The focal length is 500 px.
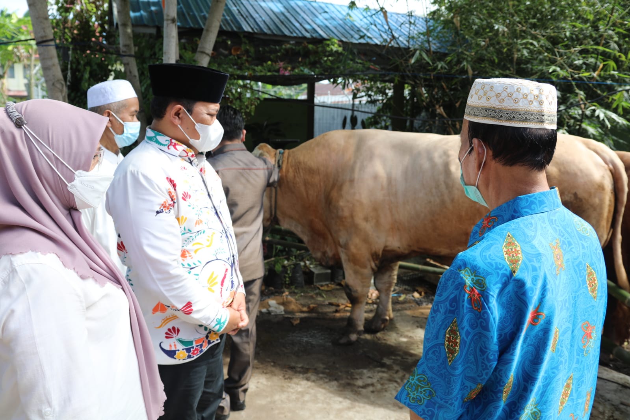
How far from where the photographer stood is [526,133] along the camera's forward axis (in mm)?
1180

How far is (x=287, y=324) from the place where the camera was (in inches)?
193

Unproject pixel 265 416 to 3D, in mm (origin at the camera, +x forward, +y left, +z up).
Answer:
(3367, 331, -1391)

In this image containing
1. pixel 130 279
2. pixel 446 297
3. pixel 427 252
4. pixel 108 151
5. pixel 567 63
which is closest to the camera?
pixel 446 297

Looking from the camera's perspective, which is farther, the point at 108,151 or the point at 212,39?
the point at 212,39

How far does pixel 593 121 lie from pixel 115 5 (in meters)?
5.28

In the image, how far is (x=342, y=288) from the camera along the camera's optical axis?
5.91 m

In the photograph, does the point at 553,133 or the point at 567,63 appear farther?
the point at 567,63

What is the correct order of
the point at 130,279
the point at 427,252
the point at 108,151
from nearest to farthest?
the point at 130,279, the point at 108,151, the point at 427,252

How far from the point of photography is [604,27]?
5.30 m

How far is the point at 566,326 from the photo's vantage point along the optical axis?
1.20 meters

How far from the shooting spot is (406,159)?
4188mm

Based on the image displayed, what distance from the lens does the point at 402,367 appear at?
4.09m

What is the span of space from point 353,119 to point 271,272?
2757 millimetres

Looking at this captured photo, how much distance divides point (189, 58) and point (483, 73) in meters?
3.37

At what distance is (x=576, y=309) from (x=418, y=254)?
3.13m

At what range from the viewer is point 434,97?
652cm

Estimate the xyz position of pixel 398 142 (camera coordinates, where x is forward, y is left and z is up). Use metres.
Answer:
(4.31, -0.72, 0.58)

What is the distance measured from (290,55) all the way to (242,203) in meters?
3.29

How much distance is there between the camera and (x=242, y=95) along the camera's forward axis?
5.52m

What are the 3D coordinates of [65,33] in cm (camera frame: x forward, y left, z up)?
(578, 288, 204)

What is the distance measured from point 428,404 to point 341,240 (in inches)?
126

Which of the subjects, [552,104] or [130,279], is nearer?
[552,104]
